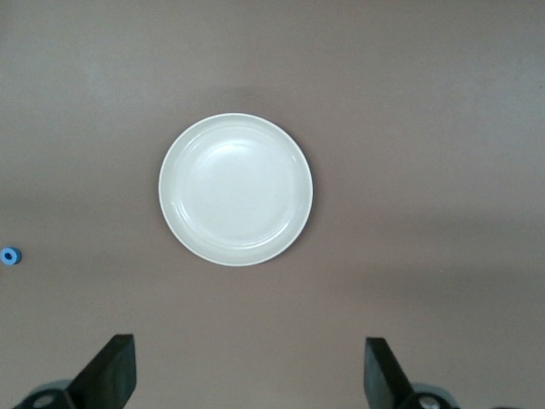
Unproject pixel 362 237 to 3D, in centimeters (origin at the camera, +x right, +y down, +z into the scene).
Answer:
(12.2, 4.5, 52.8)

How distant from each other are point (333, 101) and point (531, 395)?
0.504m

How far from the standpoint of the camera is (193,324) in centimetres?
56.8

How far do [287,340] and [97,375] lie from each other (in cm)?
47.1

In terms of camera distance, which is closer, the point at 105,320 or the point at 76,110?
the point at 76,110

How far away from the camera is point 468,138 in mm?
495

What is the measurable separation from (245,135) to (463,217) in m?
0.308

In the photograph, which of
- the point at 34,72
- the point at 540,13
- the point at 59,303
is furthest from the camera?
the point at 59,303

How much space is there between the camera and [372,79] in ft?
1.609

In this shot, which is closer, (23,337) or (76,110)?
(76,110)

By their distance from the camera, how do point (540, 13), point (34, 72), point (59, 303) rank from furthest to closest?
1. point (59, 303)
2. point (34, 72)
3. point (540, 13)

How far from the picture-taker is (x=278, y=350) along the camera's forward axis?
0.566 meters

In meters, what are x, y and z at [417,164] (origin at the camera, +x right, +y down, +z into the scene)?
(0.189, -0.053, 0.505)

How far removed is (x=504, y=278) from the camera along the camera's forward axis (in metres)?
0.524

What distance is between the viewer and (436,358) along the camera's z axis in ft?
1.806

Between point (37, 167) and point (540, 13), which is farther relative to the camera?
point (37, 167)

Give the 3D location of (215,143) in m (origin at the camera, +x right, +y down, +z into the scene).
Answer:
(-0.074, -0.079, 0.512)

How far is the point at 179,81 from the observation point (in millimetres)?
507

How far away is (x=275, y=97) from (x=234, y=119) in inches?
2.37

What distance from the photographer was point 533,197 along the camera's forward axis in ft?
1.649

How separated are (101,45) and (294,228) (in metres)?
0.345

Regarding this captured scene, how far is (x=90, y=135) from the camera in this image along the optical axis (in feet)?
1.732

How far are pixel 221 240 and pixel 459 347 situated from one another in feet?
1.209
